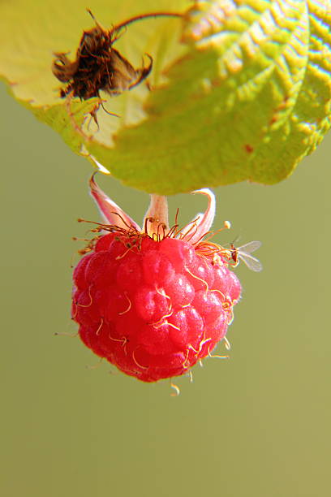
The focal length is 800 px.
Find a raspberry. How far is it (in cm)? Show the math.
Position in the image: (152, 295)
Edge pixels: (92, 179), (199, 360)
Size in the image = √((199 − 92)² + (360 − 179)²) = 210 px
True size ≈ 2.1 cm
Depth = focal length × true size ÷ size in the image = 800 × 2.1 ÷ 210 = 8.0 cm
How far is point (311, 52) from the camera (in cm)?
6.3
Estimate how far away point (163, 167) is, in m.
0.061
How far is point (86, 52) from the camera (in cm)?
6.3
